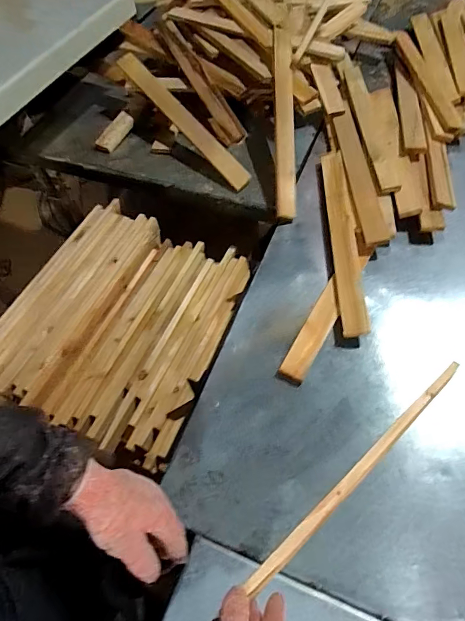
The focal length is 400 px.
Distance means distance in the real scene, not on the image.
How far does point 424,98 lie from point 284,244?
1.996 feet

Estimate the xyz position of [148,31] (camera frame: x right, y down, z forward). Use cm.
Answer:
(-22.6, -76.3, 109.0)

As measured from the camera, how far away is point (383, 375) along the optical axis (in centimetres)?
69.7

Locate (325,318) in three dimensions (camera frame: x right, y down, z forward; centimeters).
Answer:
(17.6, 1.6, 73.6)

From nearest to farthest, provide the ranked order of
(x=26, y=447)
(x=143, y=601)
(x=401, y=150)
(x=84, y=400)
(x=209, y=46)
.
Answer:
1. (x=26, y=447)
2. (x=143, y=601)
3. (x=84, y=400)
4. (x=401, y=150)
5. (x=209, y=46)

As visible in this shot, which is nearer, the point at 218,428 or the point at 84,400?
the point at 218,428

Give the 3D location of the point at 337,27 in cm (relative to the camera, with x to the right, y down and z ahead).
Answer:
(30.8, -82.7, 113.4)

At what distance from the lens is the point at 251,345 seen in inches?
29.56

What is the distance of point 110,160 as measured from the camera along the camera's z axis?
1056mm

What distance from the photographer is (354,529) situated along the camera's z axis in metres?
0.58

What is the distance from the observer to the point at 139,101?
111.3 centimetres

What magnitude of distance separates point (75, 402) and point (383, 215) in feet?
2.50

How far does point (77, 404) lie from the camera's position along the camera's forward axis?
829mm

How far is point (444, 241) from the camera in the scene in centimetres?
82.7

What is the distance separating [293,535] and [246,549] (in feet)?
0.46

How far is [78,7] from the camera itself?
102.4 cm

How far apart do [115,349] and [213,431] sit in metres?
0.34

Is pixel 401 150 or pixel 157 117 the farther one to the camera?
pixel 157 117

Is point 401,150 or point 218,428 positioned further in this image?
point 401,150

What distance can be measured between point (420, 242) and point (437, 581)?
24.07 inches

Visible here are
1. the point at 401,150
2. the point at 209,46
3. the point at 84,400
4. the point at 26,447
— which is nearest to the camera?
the point at 26,447

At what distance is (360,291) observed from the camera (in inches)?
30.27

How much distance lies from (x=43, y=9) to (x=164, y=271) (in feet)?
2.42
